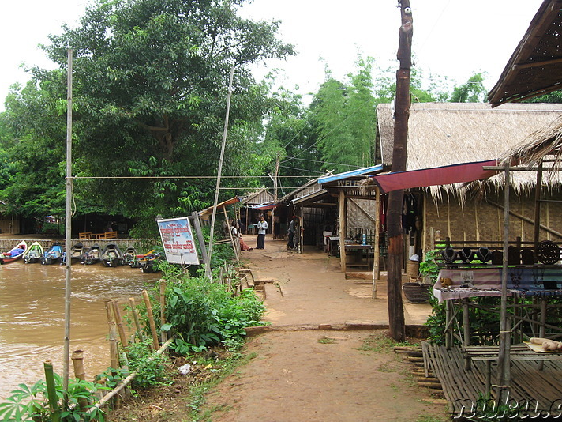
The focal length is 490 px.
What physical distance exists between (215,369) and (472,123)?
10.00 meters

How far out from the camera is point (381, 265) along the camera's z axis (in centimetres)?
1540

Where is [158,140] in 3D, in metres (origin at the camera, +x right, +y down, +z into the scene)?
(-4.28, -2.46, 16.96)

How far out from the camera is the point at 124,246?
2655 cm

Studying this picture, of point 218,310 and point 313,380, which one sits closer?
point 313,380

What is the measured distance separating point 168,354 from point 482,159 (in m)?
8.63

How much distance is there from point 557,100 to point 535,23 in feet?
63.9

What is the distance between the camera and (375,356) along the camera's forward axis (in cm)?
638

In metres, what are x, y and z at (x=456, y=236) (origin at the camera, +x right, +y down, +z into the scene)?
(4.12, 0.60, 11.44)

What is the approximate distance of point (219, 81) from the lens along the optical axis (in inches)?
622

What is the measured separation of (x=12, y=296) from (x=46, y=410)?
1384 cm

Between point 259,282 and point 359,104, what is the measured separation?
1437 cm

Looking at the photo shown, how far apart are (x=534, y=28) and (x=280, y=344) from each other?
5.04 metres

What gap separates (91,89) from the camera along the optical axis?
14872 millimetres

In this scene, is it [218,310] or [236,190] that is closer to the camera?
[218,310]

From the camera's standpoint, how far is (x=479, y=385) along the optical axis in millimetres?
4627

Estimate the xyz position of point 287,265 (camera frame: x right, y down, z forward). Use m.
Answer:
(0.23, 1.85, 16.41)

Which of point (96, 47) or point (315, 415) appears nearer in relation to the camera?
point (315, 415)

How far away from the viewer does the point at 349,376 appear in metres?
5.63

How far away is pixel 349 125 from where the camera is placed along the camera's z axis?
82.5 feet

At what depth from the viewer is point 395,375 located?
18.3 feet

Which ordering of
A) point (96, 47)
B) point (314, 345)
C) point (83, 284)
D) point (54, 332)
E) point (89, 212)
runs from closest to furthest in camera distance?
point (314, 345) < point (54, 332) < point (96, 47) < point (83, 284) < point (89, 212)

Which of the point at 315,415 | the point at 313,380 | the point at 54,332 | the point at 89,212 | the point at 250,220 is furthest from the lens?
the point at 250,220
